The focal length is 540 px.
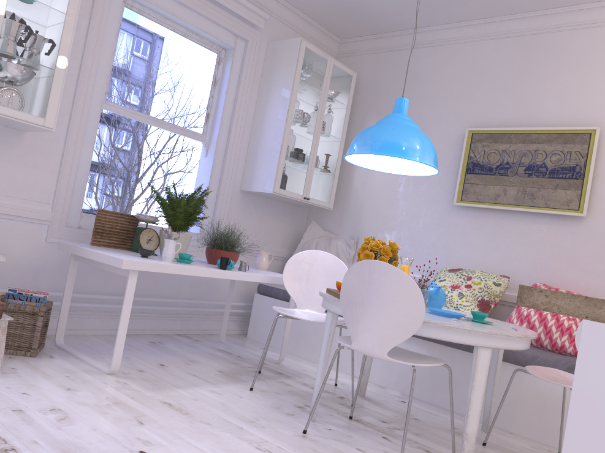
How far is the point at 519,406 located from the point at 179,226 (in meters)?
2.36

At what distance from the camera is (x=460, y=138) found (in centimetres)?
446

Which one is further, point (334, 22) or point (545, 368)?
point (334, 22)

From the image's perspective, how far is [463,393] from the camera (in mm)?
3376

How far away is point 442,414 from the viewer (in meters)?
3.29

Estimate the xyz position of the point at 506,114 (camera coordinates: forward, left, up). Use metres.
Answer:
(4.24, -1.59, 0.88)

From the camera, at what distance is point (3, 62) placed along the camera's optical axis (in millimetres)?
2827

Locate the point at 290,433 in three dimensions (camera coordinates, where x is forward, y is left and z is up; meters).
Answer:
(2.47, 0.06, -0.94)

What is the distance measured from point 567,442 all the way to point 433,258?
345cm

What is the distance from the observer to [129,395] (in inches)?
102

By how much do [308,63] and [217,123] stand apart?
913 mm

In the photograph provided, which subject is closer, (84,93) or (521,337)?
(521,337)

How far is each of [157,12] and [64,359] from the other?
2553 millimetres

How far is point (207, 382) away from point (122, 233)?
116 centimetres

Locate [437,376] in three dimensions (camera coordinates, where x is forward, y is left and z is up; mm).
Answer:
(3500, -873, -966)

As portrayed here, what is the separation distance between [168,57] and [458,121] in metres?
2.38

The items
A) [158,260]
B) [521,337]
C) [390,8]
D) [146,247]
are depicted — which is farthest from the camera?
[390,8]

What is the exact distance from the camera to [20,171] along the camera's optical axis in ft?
10.9

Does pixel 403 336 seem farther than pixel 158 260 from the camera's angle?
No

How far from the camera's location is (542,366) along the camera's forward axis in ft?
9.30

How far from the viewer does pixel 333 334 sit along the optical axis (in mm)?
2703

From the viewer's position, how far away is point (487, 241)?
418 cm

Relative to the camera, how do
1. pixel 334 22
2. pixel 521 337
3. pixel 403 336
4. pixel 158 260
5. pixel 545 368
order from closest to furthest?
pixel 403 336
pixel 521 337
pixel 545 368
pixel 158 260
pixel 334 22
